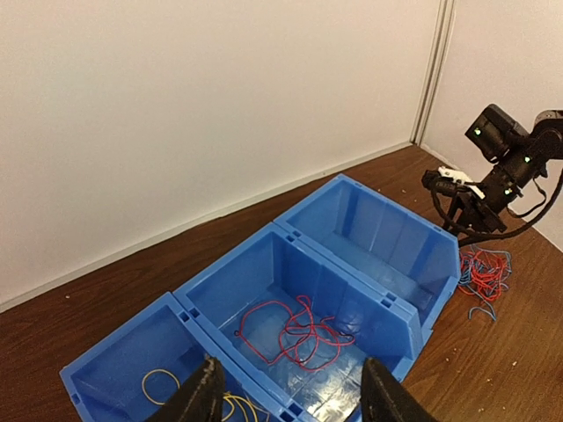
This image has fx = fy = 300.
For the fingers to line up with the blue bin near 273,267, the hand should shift 2.6 cm left.
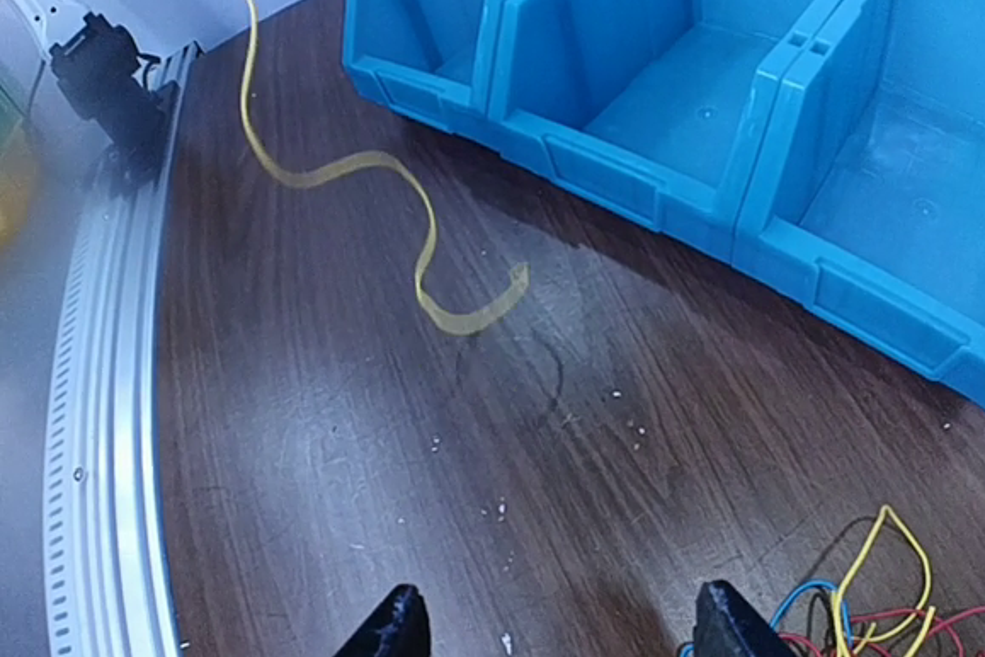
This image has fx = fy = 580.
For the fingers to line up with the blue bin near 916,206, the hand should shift 20.9 cm right.
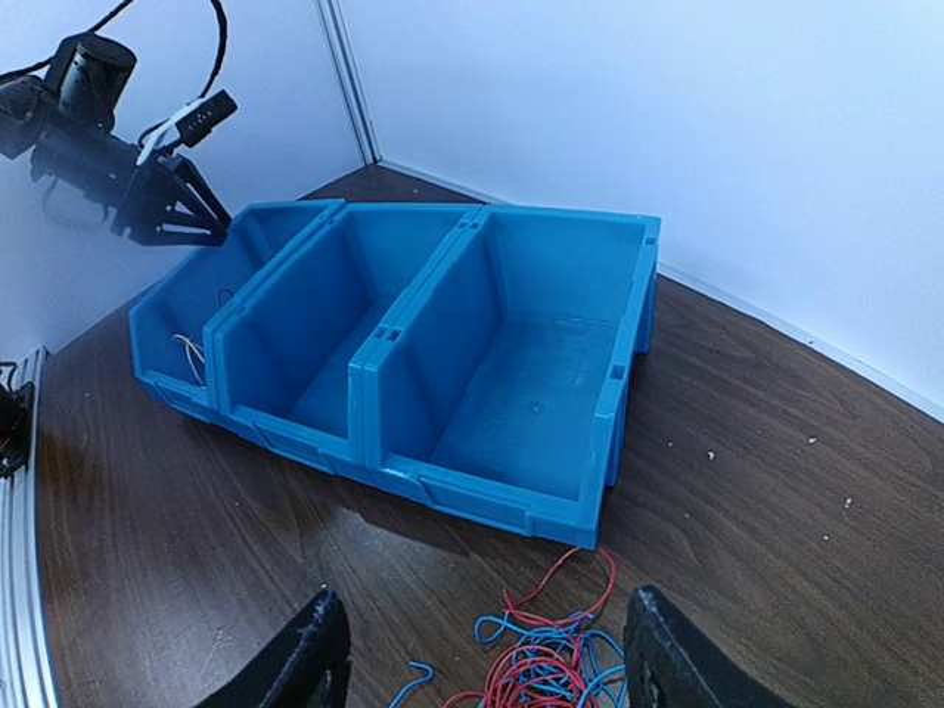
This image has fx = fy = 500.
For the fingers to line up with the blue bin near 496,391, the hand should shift 1.1 cm right.
